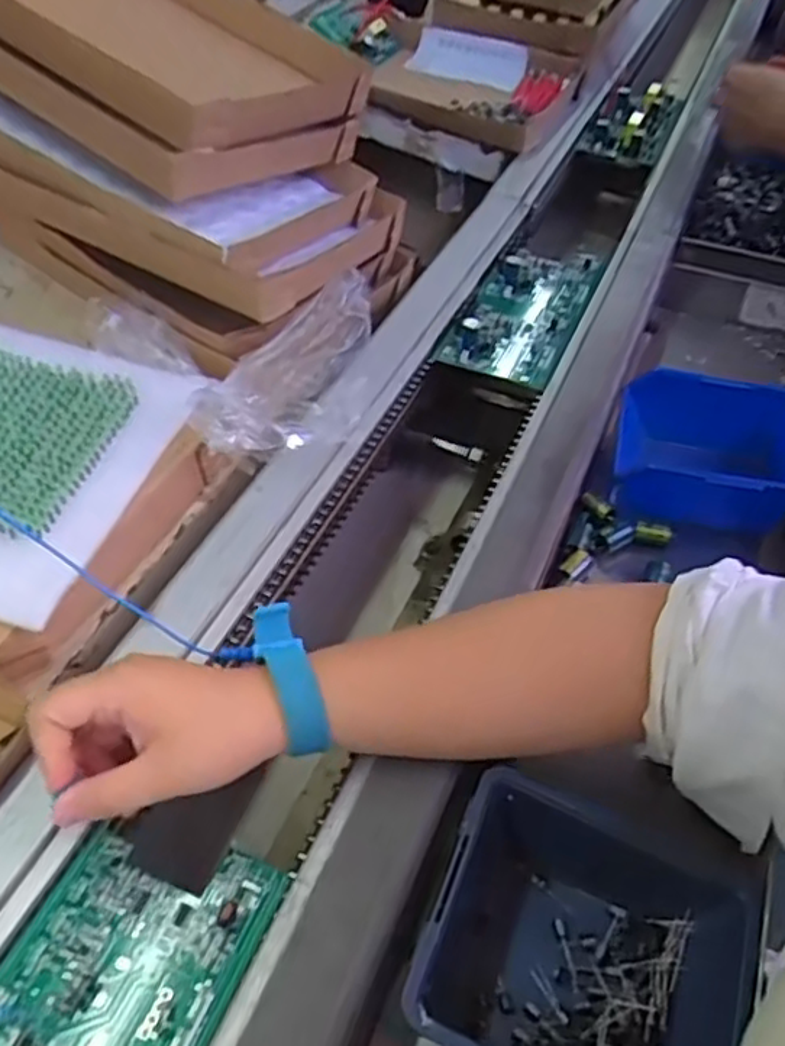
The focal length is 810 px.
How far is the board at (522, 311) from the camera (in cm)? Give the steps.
Opposite edges: (435, 359), (608, 252)
Actual size ≈ 17.6 cm
Size in the image = sqrt((608 - 435)^2 + (359 - 252)^2) = 203 px
Distance from the camera = focal length * actual size / size in the image = 810 * 17.6 / 203 = 70.2 cm
